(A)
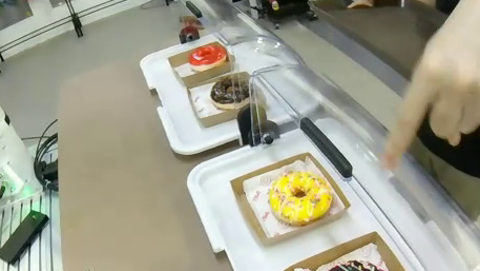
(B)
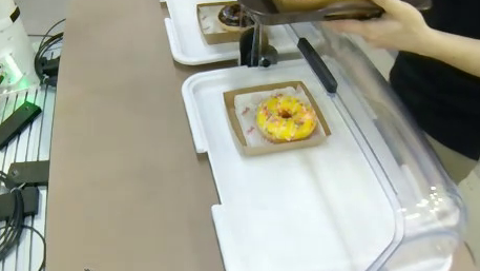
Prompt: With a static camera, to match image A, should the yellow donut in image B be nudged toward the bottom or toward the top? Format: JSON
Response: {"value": "toward the bottom"}

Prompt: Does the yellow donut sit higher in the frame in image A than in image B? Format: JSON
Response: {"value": "no"}

